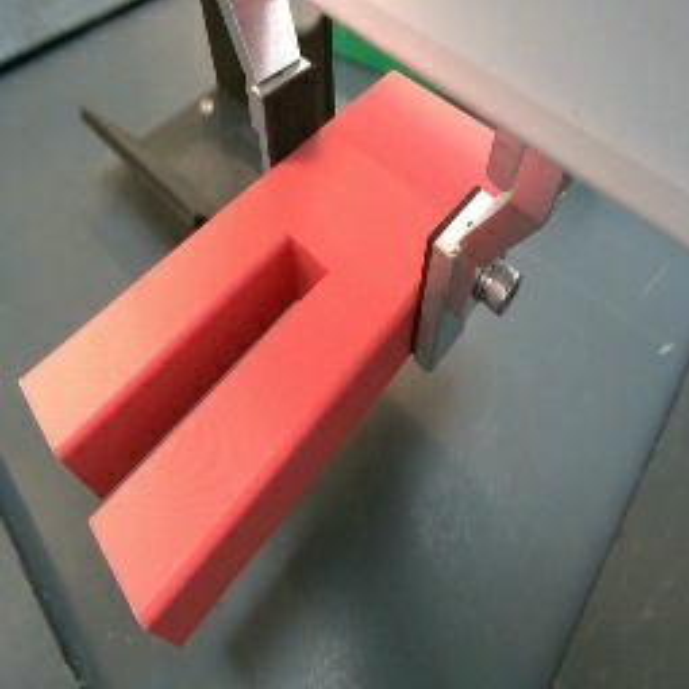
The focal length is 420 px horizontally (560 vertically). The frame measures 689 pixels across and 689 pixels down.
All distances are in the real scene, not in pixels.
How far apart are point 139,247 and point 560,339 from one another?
0.240 metres

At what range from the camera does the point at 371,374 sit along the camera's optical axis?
12.4 centimetres

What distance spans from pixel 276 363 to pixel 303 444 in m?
0.018

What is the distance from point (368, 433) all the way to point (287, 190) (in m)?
0.089

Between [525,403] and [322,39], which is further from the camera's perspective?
[322,39]

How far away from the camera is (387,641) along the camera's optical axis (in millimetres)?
152

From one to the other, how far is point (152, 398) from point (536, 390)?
16.4 cm

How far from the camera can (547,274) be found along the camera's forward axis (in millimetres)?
231

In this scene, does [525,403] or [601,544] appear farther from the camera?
[525,403]

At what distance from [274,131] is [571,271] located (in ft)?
0.566

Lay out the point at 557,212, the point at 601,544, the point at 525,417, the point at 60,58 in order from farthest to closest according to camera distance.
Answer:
the point at 60,58, the point at 557,212, the point at 525,417, the point at 601,544

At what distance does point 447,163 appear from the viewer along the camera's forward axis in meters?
0.147

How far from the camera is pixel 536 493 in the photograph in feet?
0.575

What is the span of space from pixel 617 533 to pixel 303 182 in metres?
0.153

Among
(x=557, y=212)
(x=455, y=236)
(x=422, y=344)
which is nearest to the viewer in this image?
(x=455, y=236)

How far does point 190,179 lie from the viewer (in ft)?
0.881

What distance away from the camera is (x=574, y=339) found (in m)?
0.211

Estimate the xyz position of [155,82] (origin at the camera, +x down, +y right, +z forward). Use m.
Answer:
(-0.162, -0.156, 0.341)

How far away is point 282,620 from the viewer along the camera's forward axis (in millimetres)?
156

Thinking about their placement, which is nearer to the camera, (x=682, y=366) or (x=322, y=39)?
(x=682, y=366)

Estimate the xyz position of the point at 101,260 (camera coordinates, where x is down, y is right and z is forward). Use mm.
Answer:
(-38, -146, 248)

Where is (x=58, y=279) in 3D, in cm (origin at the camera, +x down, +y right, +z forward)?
(-2.8, -16.7, 24.2)

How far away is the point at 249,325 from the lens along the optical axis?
141 mm
